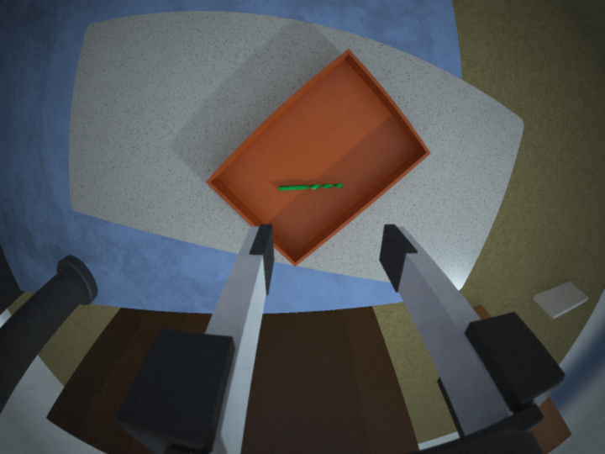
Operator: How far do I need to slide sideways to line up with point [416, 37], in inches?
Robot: right 4.2 inches
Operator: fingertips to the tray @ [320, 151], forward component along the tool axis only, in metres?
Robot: ~0.122 metres
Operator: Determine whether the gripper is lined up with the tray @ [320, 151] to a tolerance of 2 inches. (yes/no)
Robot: yes
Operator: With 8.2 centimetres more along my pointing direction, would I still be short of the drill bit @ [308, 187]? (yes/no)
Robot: yes
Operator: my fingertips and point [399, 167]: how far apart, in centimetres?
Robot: ~14.8 centimetres
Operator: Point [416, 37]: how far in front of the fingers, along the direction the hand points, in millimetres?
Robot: ~127 millimetres
